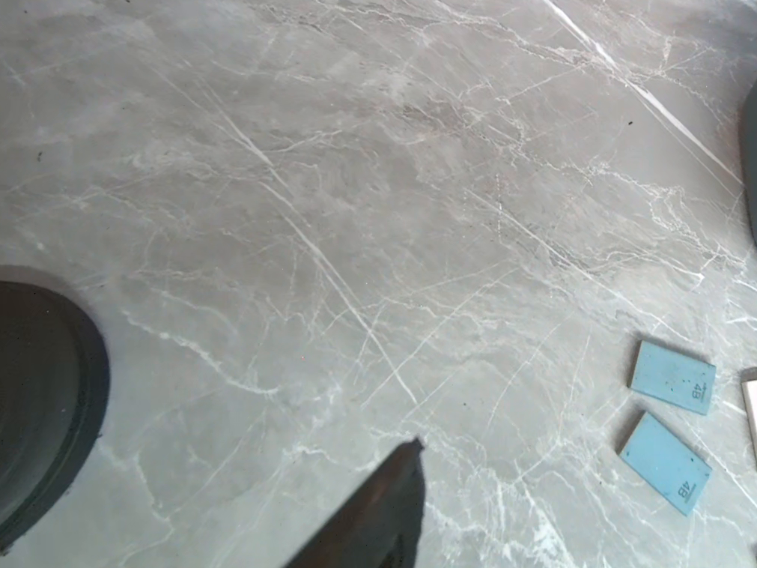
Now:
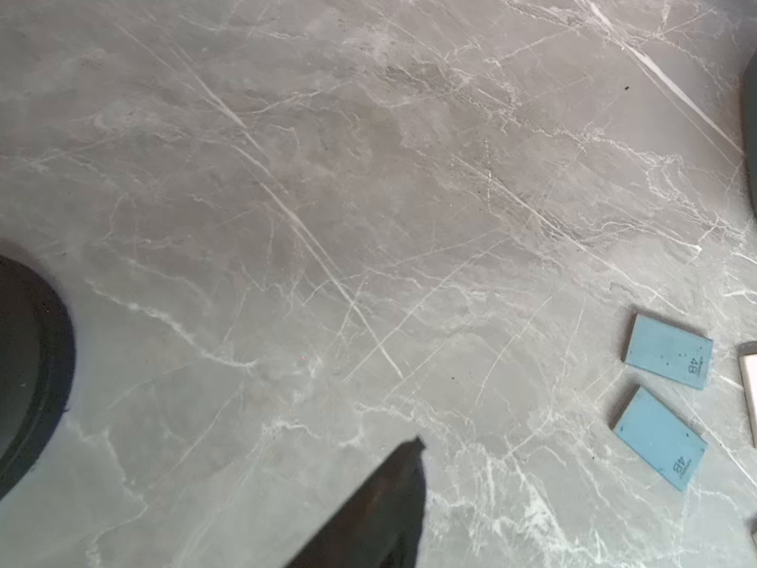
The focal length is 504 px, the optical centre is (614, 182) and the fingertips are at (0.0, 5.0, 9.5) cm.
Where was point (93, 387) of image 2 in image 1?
[126, 413]
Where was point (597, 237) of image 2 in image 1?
[602, 266]
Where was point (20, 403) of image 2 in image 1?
[59, 428]
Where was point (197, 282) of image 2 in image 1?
[224, 311]
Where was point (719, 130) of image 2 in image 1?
[719, 162]
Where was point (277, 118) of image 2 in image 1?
[301, 155]
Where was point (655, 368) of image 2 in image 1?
[660, 394]
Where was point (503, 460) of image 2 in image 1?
[513, 485]
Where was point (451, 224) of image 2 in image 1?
[463, 255]
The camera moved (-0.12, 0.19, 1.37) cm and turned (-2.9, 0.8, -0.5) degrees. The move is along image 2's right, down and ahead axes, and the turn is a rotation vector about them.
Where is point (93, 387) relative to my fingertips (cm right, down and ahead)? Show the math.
Match in image 1: (126, 413)
Lens distortion: small
Without the rotation = (126, 413) rotated by (2.9, -0.8, 0.5) degrees = (121, 381)
Parallax in x = 121 - 93 = 28 px
Pixels from centre = 121 - 614 = -493 px
Depth = (focal length * move right - pixels from centre * move ahead) / parallax = (504 * (-0.12) - (-493) * 1.37) / 28 = (-60.48 - (-675.41)) / 28 = 614.93 / 28 = 22.0 cm
Right of the camera: about -22.8 cm
Down from the camera: about 8.4 cm
Offset = (right, down, depth) - fingertips = (-22.8, 8.4, 22.0) - (0.0, 5.0, 9.5) = (-22.8, 3.4, 12.5) cm
Would closing now pinch that exact spot? no
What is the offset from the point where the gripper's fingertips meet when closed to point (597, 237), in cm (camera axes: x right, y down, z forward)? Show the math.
Match in image 1: (602, 266)
Lens distortion: small
Without the rotation = (602, 266) rotated by (2.9, -0.8, 0.5) degrees = (594, 240)
Parallax in x = 594 - 597 = -3 px, too small to triangulate
Estimated depth: about 28.4 cm
Right of the camera: about -1.0 cm
Down from the camera: about 2.9 cm
Offset = (right, down, depth) - fingertips = (-1.0, 2.9, 28.4) - (0.0, 5.0, 9.5) = (-1.0, -2.1, 18.9) cm
Would closing now pinch that exact spot? no
